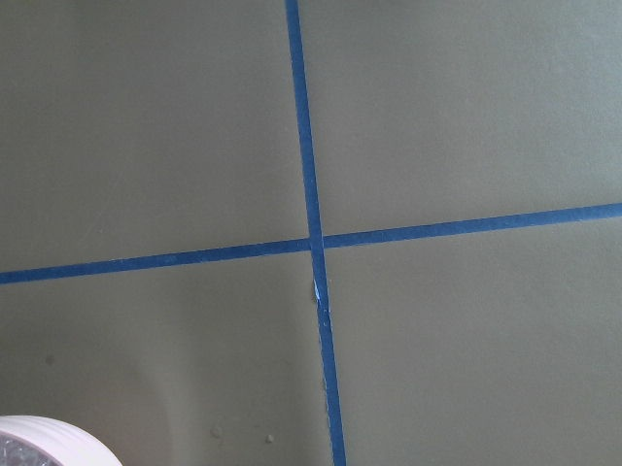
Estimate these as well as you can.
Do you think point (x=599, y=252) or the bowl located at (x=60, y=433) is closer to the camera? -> bowl located at (x=60, y=433)
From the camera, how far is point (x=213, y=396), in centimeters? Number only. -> 36.1
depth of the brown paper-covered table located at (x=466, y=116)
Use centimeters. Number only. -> 35.4
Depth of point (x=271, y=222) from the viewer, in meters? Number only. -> 0.363
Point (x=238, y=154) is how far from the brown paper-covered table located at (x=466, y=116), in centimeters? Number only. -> 18.4
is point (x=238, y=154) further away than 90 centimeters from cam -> Nope.
